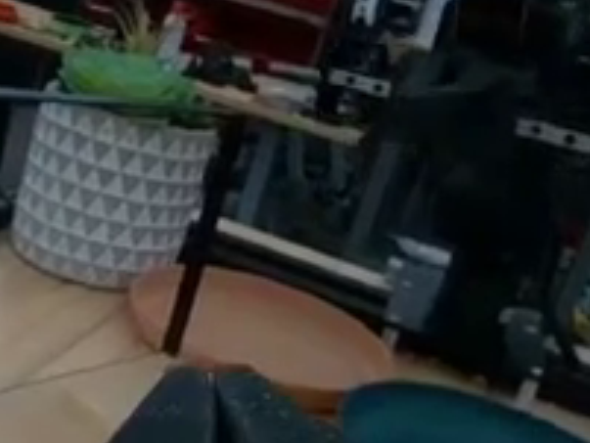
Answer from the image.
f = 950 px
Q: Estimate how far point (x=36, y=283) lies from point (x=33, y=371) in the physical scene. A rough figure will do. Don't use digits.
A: Fourteen centimetres.
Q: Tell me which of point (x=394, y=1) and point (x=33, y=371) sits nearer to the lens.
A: Point (x=33, y=371).
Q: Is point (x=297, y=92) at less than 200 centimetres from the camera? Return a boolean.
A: False
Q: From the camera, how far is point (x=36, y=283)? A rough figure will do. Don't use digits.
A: Sixty-five centimetres.
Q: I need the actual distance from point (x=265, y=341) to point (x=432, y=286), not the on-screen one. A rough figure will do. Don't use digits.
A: Sixteen centimetres.
